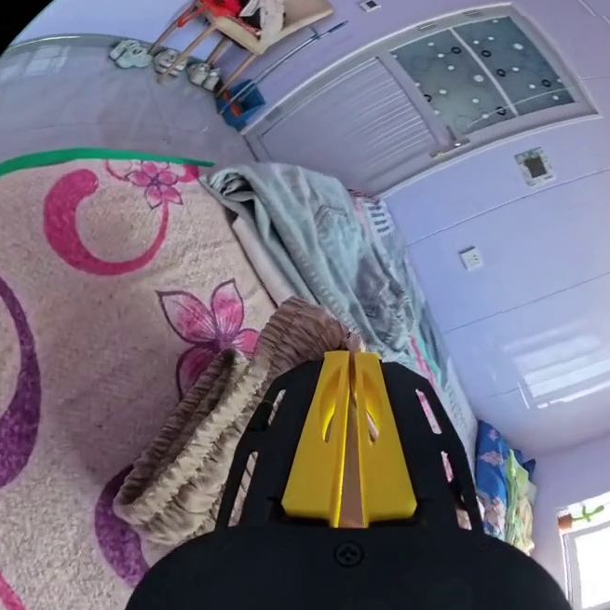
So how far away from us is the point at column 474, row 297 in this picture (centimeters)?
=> It's about 151.1 centimeters away.
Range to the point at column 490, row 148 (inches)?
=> About 47.7 inches.
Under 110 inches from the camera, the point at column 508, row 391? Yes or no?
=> Yes
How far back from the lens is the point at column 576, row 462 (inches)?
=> That's 44.4 inches.
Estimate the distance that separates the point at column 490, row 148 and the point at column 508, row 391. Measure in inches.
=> I'd say 69.0 inches.
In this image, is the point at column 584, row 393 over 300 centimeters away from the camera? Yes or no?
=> No
